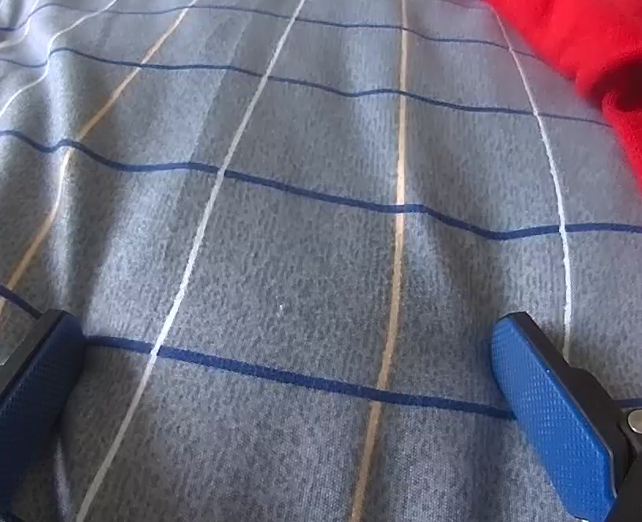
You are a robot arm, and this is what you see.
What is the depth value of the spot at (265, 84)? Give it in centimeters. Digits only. 15.2
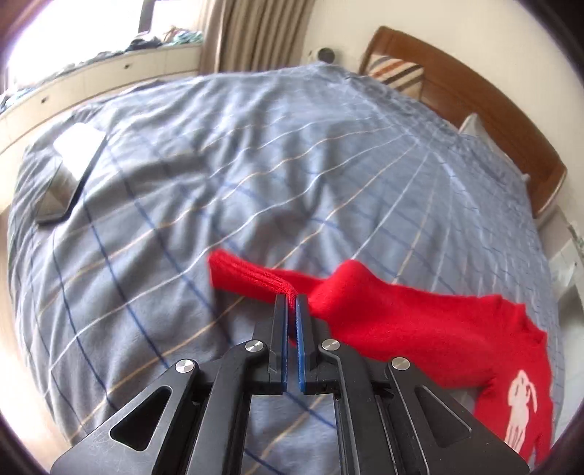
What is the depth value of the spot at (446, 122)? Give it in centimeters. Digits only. 100.6
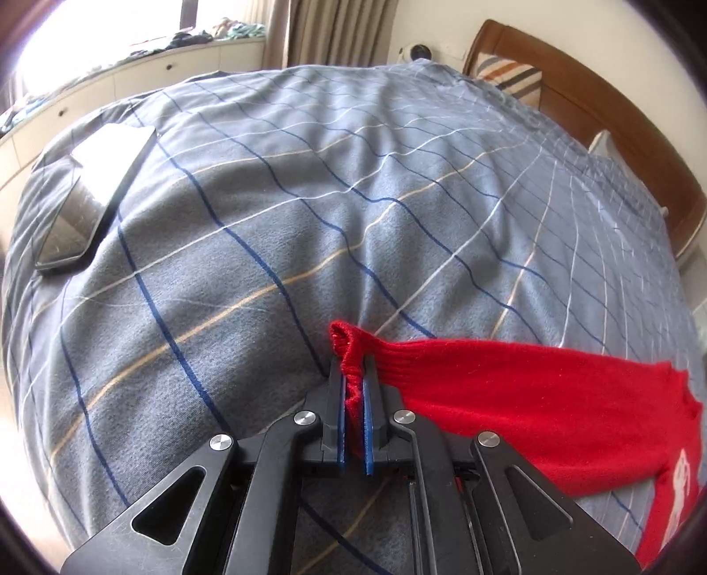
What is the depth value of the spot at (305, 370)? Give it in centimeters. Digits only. 9.8
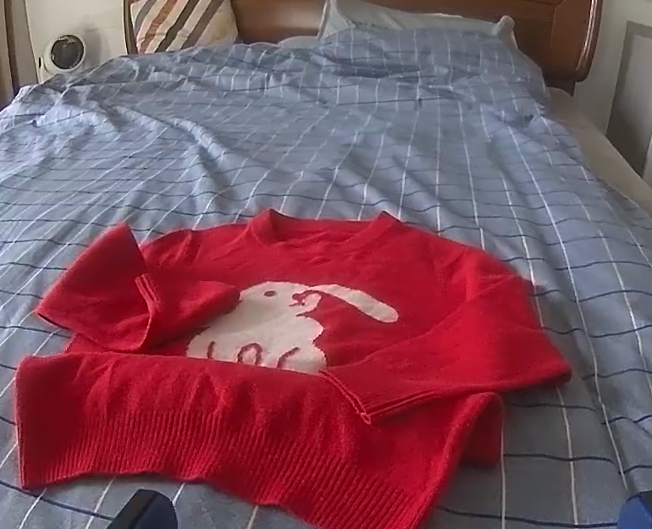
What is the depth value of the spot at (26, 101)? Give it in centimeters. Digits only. 120.5
